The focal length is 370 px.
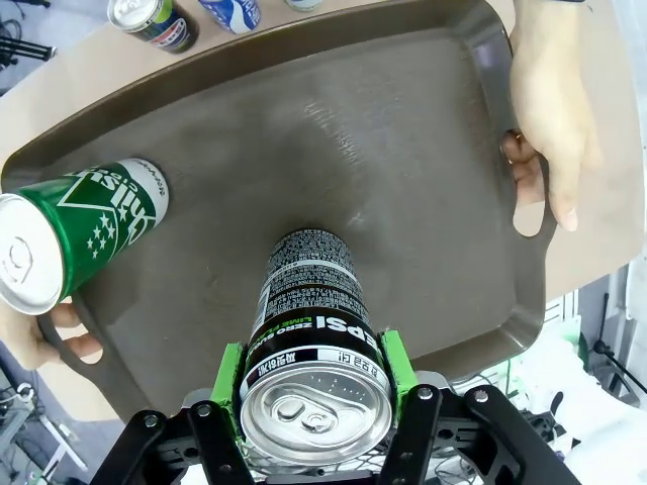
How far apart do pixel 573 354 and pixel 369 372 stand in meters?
0.82

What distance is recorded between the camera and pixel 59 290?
0.387 feet

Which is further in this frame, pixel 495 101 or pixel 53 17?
pixel 53 17

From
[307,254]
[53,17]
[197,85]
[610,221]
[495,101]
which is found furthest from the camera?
[53,17]

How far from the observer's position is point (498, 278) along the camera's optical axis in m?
0.28

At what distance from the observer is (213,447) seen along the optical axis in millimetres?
88

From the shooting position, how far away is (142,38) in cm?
28.7

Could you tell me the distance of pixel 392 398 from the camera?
0.364ft

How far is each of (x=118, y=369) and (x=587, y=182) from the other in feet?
2.16

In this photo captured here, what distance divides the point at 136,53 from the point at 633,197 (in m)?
0.80

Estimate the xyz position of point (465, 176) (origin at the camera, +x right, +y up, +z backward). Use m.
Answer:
(0.105, 0.051, -0.249)

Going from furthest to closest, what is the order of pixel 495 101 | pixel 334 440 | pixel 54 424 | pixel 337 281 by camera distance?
pixel 54 424 > pixel 495 101 > pixel 337 281 > pixel 334 440

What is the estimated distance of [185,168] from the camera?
0.23 m

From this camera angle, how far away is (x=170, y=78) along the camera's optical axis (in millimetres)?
187

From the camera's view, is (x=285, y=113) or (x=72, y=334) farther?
(x=72, y=334)

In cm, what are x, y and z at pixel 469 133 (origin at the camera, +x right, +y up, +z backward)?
(10.7, 8.1, -24.0)

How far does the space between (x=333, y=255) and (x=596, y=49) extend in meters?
0.56

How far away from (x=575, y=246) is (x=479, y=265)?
0.36 metres

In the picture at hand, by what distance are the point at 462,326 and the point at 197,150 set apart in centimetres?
24.9

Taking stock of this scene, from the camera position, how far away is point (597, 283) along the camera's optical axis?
147.4 cm

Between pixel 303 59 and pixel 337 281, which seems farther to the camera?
pixel 303 59

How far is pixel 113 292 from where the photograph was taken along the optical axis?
0.846 ft

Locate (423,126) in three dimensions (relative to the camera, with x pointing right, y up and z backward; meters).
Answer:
(0.070, 0.082, -0.236)
